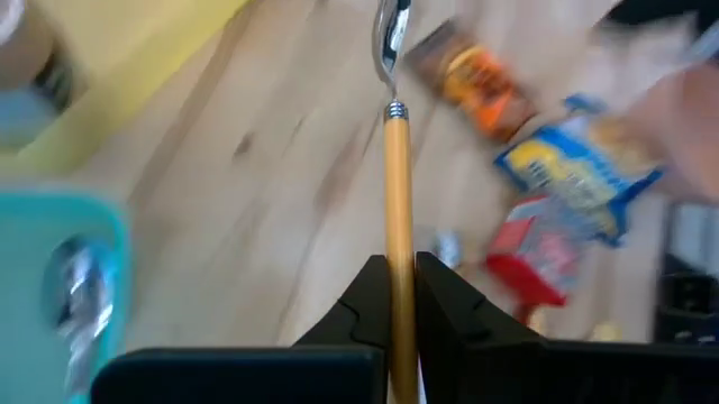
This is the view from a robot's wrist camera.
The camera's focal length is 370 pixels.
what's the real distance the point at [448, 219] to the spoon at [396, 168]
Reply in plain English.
My estimate is 8.4 inches.
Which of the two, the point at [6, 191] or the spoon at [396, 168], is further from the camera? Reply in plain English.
The point at [6, 191] is farther.
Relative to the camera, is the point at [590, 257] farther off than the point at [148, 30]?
Yes.
